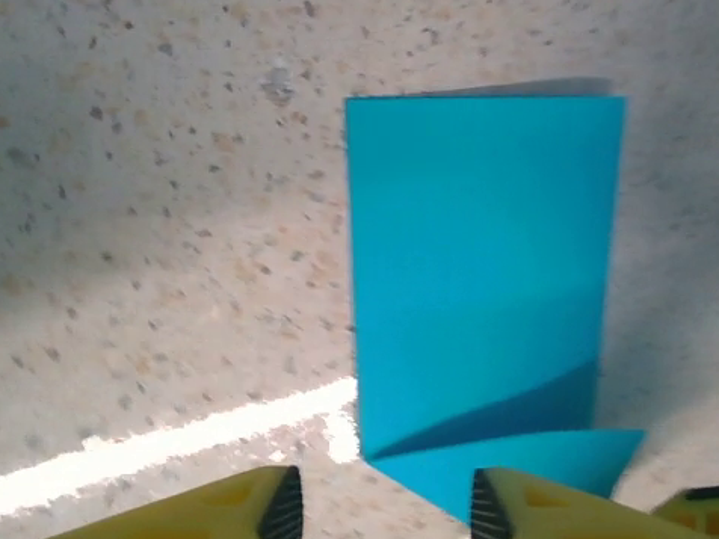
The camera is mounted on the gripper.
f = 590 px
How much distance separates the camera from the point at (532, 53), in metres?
0.17 metres

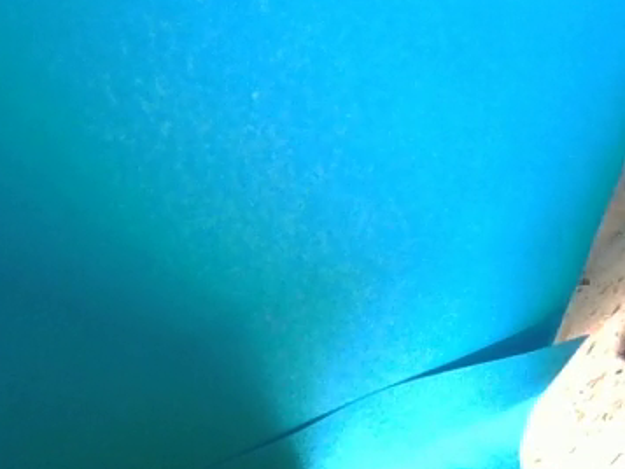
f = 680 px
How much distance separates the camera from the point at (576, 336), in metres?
0.12 metres

